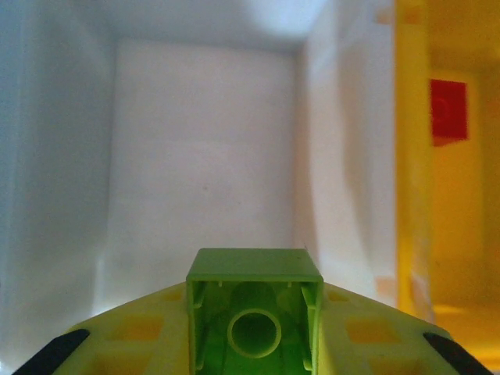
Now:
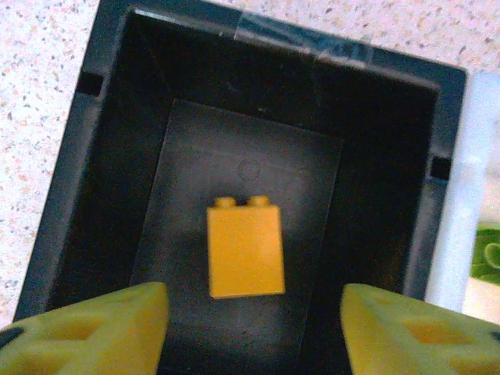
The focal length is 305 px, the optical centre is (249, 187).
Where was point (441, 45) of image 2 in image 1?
out of view
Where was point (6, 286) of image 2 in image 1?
out of view
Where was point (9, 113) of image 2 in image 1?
out of view
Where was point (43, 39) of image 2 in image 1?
out of view
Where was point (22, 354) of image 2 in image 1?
on the gripper
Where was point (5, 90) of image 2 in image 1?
out of view
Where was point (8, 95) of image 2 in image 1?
out of view
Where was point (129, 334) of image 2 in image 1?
on the gripper
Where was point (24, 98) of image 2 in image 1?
out of view
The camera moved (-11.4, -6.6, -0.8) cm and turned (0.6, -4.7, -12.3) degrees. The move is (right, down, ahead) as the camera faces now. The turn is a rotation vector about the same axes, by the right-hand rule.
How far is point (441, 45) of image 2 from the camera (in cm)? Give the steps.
Same point in image 1: out of view, so can't triangulate
Estimated depth ≈ 18.4 cm
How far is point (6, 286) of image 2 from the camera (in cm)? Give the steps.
Same point in image 1: out of view, so can't triangulate
Estimated depth ≈ 15.8 cm
